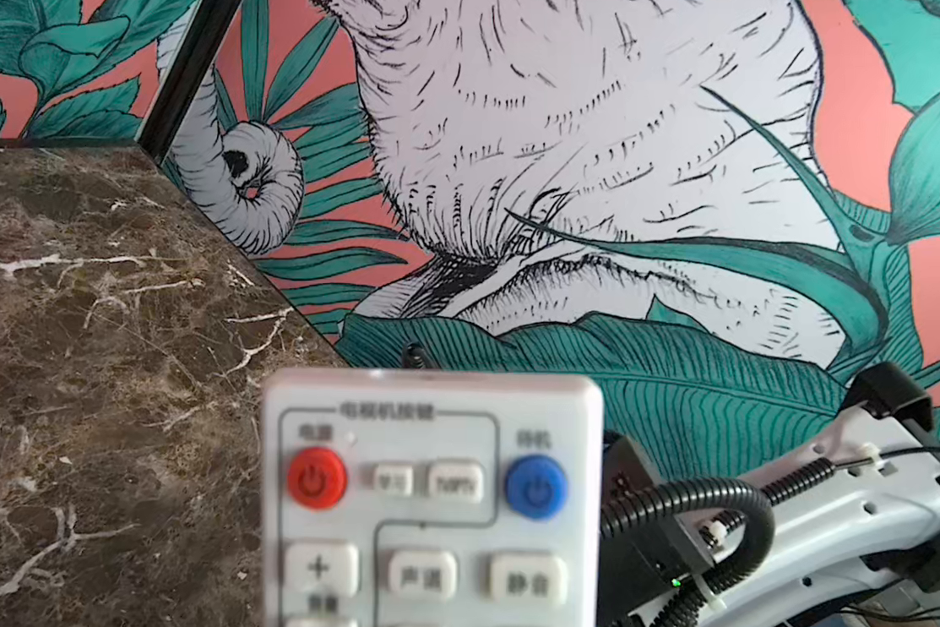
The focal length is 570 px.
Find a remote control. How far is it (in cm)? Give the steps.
Position in the image: (431, 475)
Opposite edges: (263, 615), (594, 615)
Apparent span = 594 − 263 = 331 px
True span ≈ 4.6 cm
Distance = focal length × true span / apparent span = 570 × 4.6 / 331 = 7.9 cm
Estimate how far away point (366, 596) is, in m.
0.078
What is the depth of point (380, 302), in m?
0.794
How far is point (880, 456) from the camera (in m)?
0.293
